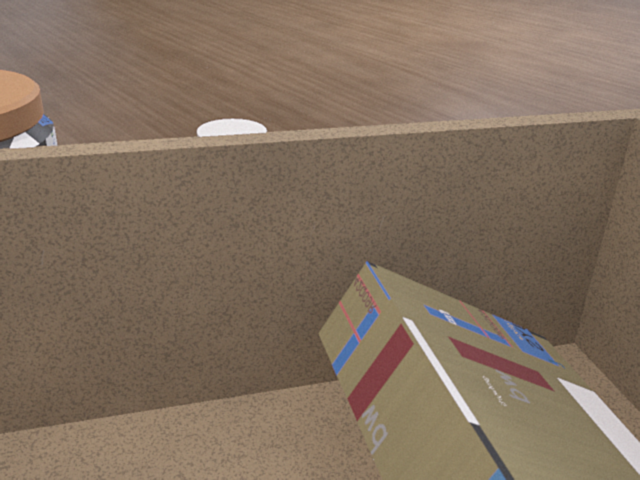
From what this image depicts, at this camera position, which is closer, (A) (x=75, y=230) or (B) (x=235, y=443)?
(A) (x=75, y=230)

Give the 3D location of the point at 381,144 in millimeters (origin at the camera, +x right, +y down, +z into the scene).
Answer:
(23, -36, 255)

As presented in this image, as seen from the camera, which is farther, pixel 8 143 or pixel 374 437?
pixel 8 143

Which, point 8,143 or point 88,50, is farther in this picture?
point 88,50

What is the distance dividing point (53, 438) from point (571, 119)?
246 mm

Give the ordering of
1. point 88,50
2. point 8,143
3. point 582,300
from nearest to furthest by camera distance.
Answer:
point 8,143, point 582,300, point 88,50

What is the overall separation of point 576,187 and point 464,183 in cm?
5.4

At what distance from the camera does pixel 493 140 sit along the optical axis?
10.53 inches

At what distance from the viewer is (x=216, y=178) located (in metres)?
0.24

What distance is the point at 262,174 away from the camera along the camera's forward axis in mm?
248

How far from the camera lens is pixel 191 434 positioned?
27.6cm

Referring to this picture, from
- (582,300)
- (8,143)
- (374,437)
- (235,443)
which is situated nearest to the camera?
(374,437)

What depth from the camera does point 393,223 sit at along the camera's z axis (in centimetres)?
27.4

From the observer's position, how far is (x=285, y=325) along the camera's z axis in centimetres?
28.5

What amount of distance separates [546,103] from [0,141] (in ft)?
1.81

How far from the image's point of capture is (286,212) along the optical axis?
25.8cm

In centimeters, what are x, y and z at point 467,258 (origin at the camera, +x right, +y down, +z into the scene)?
(6.4, 0.8, 29.3)

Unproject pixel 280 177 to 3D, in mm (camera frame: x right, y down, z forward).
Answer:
(-15, -23, 251)

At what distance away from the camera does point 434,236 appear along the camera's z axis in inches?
11.13

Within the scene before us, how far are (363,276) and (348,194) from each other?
0.04 m

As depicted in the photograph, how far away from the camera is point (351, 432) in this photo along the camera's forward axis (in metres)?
0.28

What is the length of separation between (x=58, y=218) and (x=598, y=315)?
240 mm

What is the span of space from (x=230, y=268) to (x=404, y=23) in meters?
0.83
